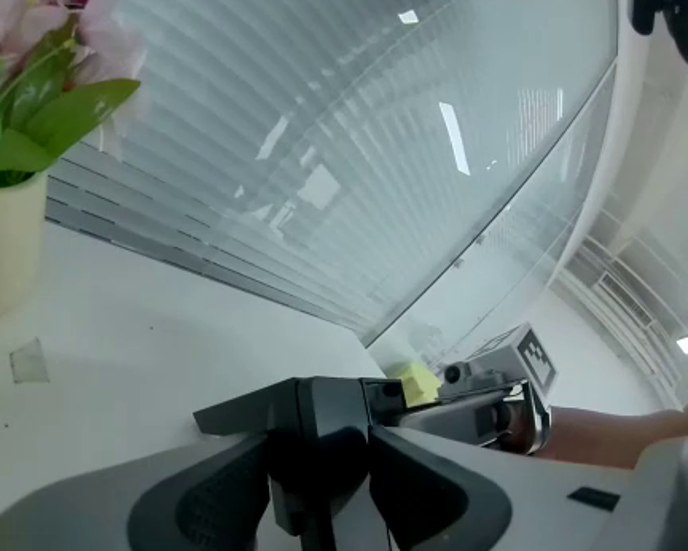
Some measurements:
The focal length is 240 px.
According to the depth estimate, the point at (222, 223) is 11.7 inches from the camera.
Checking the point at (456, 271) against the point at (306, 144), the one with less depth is the point at (306, 144).
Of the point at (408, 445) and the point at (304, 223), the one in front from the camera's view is the point at (408, 445).
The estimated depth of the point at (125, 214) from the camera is 8.4 inches.
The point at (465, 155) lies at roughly 18.5 inches from the camera.
